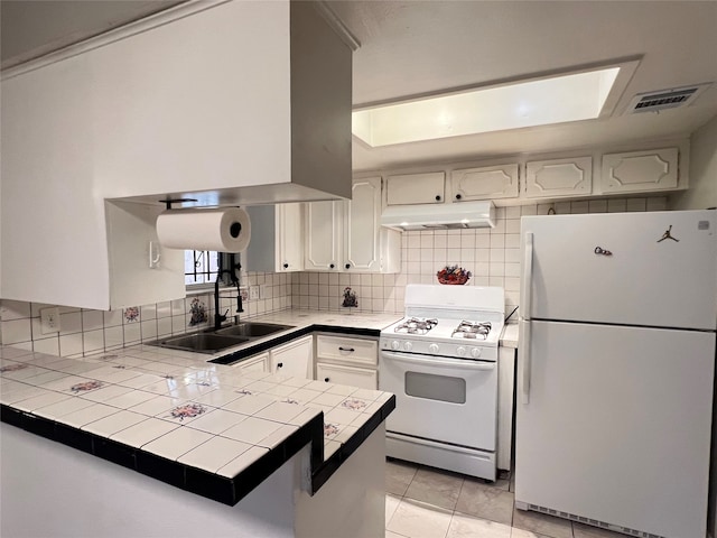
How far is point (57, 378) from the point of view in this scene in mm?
1213

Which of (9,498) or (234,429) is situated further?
(9,498)

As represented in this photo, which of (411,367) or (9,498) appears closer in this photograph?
(9,498)

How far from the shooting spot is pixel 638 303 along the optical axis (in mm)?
1834

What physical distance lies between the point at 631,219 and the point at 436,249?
1441 mm

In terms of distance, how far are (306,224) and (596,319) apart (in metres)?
2.21

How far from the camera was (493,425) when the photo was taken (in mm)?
2285

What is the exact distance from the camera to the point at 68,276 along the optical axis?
4.01 ft

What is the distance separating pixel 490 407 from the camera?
229 centimetres

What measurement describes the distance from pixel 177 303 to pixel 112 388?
131 centimetres

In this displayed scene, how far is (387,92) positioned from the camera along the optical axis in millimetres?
1589

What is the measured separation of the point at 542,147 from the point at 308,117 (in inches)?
77.6

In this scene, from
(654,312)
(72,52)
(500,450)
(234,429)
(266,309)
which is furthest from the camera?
(266,309)

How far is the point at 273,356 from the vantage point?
7.78 feet

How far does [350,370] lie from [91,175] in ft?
6.70

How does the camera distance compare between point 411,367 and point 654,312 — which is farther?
point 411,367

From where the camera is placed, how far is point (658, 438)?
183 centimetres

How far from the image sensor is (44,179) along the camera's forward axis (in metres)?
1.25

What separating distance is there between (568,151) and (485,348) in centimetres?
139

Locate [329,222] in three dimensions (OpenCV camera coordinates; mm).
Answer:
(-238, -388, 3125)

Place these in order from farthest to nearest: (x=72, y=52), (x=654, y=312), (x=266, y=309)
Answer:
(x=266, y=309) > (x=654, y=312) > (x=72, y=52)

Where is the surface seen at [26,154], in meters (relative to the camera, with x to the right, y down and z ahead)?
(-1.13, -0.39, 1.28)

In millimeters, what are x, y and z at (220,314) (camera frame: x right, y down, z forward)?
(-980, 322, 2656)
